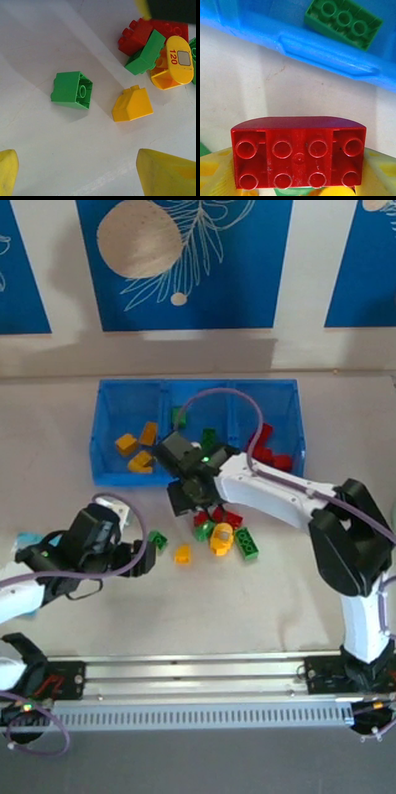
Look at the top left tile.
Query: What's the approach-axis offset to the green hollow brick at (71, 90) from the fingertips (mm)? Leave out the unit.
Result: 73
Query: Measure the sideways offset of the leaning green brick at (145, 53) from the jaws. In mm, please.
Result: 79 to the right
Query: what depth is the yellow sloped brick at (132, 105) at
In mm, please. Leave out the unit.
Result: 165
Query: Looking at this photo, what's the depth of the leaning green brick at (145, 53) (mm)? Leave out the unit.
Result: 183
